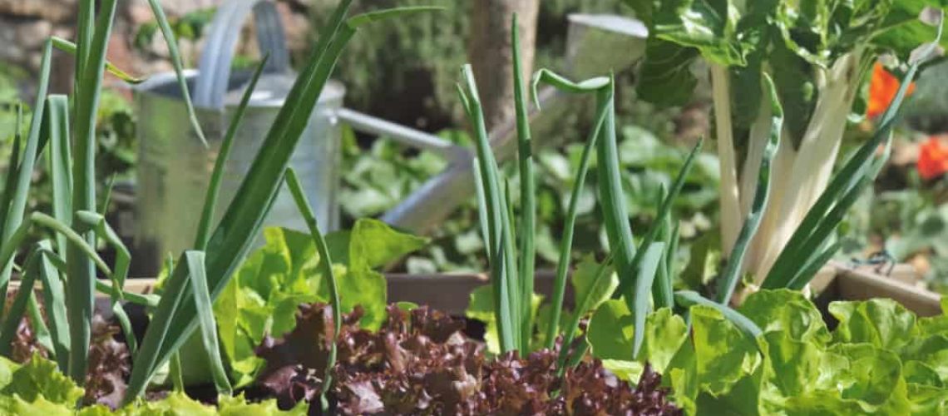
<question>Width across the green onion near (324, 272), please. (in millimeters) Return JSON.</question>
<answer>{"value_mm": 9}</answer>
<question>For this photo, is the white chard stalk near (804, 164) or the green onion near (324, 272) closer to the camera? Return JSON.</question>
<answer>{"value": "green onion"}</answer>
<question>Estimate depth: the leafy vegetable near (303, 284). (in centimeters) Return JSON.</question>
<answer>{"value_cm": 205}</answer>
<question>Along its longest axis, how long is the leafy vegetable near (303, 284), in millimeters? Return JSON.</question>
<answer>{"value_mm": 210}</answer>
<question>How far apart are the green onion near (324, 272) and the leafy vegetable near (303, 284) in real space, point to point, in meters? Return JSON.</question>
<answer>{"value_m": 0.25}</answer>
